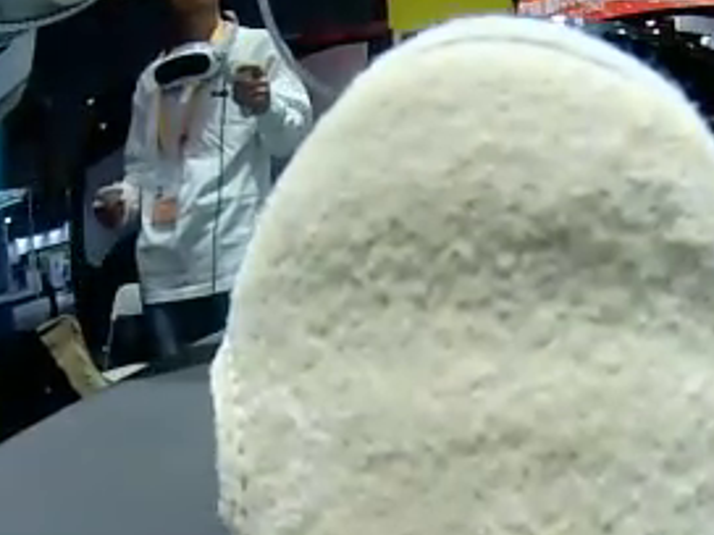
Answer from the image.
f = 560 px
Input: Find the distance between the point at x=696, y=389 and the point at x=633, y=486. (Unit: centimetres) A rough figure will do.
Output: 1
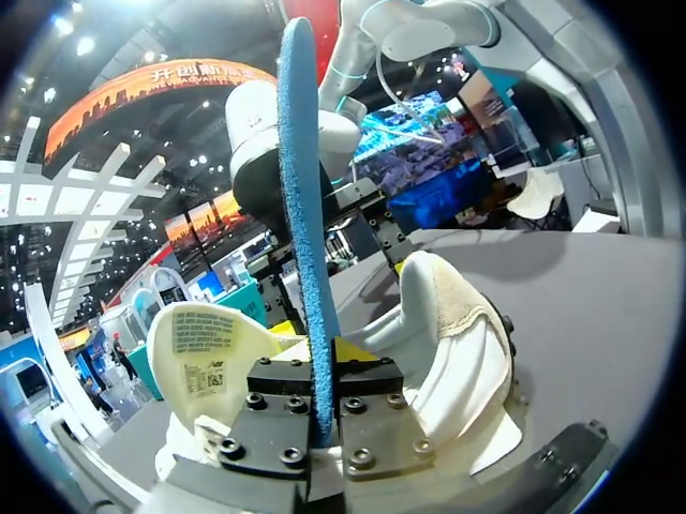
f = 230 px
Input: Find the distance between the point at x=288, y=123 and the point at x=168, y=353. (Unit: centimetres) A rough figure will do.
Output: 13
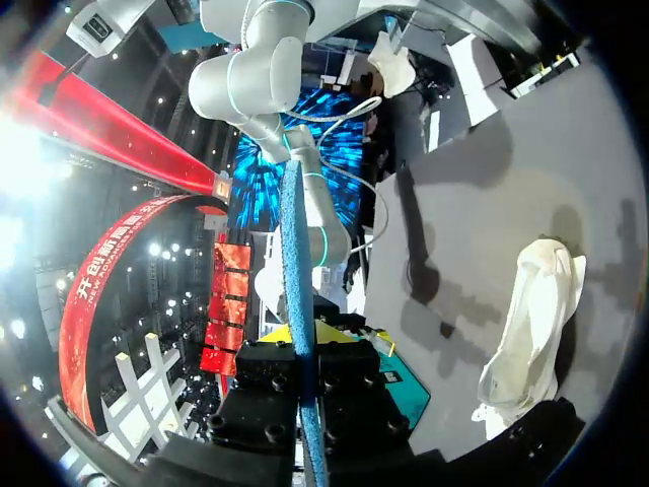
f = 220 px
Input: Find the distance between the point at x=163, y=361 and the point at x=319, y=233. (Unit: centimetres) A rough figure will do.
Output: 588
